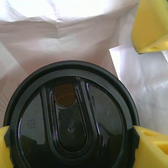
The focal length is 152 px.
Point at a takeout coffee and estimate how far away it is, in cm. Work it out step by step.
Location: (69, 102)
Edge pixels: (5, 115), (137, 115)
Apparent size = 137 - 5 = 132 px
Actual size ≈ 8.1 cm
Distance = focal length × actual size / apparent size = 152 × 8.1 / 132 = 9.3 cm
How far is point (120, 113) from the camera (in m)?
0.09
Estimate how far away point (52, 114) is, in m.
0.09
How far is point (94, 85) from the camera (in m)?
0.10
